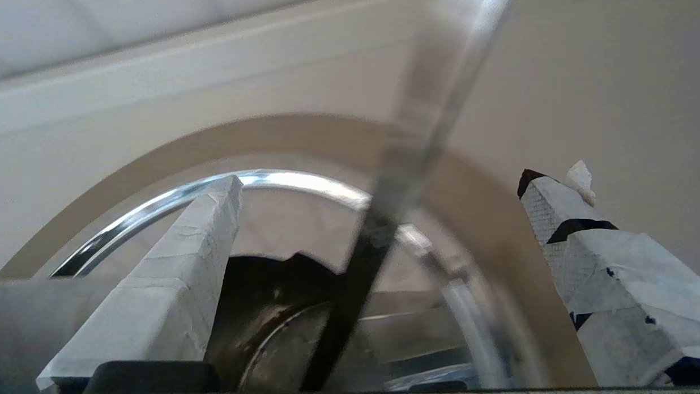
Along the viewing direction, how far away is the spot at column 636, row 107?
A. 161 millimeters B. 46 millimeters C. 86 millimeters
A
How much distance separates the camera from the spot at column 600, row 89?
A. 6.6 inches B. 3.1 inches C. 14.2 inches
A
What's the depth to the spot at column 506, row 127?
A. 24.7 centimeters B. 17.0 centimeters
B
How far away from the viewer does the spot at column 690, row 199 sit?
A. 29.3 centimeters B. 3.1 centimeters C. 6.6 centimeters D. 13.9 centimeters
D
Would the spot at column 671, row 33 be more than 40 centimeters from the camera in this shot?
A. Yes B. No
B
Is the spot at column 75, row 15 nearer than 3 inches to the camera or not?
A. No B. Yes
A
